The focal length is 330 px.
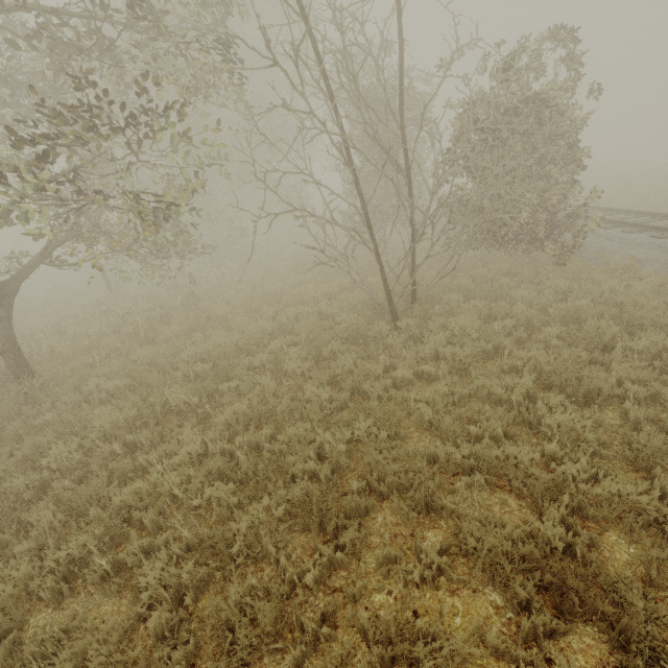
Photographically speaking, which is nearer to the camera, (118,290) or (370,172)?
(370,172)

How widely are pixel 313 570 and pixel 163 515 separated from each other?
2.32 metres

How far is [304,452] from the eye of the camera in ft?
15.6

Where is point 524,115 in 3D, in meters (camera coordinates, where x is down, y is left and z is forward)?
(-4.73, -4.12, 7.22)

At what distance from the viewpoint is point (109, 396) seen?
7.03m

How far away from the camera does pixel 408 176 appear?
690cm

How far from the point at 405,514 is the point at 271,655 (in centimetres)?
178

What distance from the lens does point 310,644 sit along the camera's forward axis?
291cm

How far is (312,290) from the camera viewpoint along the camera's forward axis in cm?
1043

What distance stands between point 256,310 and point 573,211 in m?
9.85

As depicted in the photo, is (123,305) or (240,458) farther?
(123,305)

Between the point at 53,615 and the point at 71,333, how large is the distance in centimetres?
914

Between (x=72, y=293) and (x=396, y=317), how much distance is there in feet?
52.2

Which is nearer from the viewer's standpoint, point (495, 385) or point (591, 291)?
point (495, 385)

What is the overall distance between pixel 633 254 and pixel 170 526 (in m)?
11.8

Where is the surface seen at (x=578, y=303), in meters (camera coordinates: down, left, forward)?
(-0.67, -5.30, 7.23)

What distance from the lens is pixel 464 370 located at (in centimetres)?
644

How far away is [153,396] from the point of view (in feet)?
20.7

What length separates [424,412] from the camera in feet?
17.0

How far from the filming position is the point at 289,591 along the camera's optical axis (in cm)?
335

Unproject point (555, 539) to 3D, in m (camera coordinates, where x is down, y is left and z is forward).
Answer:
(1.99, -2.15, 3.24)

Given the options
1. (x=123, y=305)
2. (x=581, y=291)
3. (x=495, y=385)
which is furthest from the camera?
(x=123, y=305)

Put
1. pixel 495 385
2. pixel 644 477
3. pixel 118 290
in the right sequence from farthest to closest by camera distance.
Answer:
1. pixel 118 290
2. pixel 495 385
3. pixel 644 477
